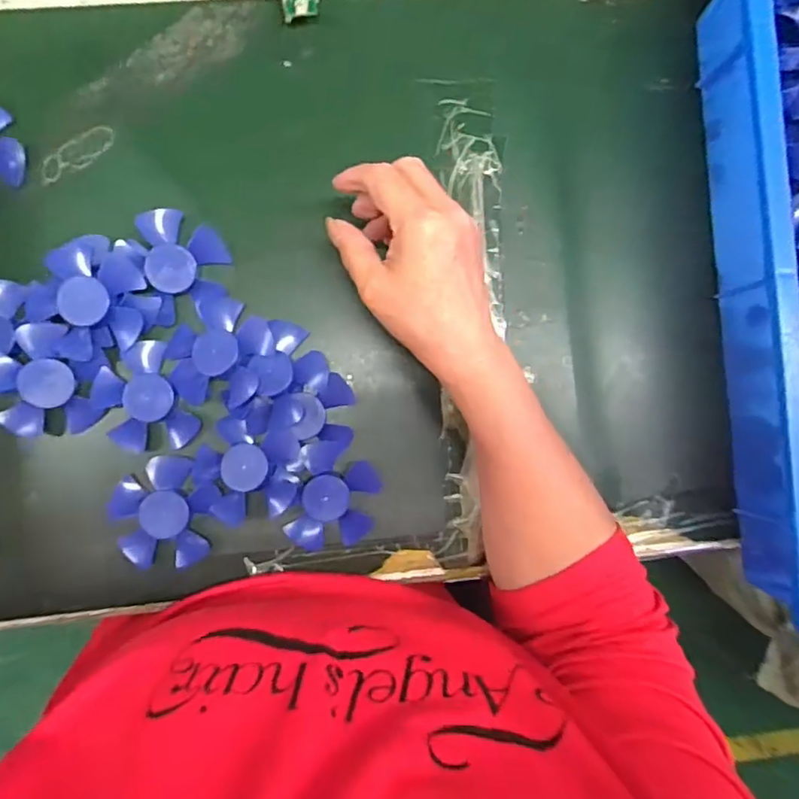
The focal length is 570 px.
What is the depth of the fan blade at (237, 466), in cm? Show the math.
Opposite edges: (190, 481), (298, 481)
Actual size ≈ 7.1 cm
Apparent size = 298 − 190 = 108 px
Distance from the camera = focal length × actual size / apparent size = 570 × 7.1 / 108 = 37.5 cm
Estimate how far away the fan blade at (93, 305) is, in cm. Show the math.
Opposite edges: (88, 235), (88, 360)
Actual size ≈ 8.0 cm
Apparent size = 360 − 235 = 125 px
Distance from the camera = focal length × actual size / apparent size = 570 × 8.0 / 125 = 36.5 cm
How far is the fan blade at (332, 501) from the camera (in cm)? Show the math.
Opposite edges: (285, 525), (372, 525)
Actual size ≈ 5.9 cm
Apparent size = 372 − 285 = 87 px
Distance from the camera = focal length × actual size / apparent size = 570 × 5.9 / 87 = 38.7 cm
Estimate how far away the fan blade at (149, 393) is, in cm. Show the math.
Opposite edges: (90, 393), (206, 393)
Actual size ≈ 7.6 cm
Apparent size = 206 − 90 = 116 px
Distance from the camera = focal length × actual size / apparent size = 570 × 7.6 / 116 = 37.3 cm
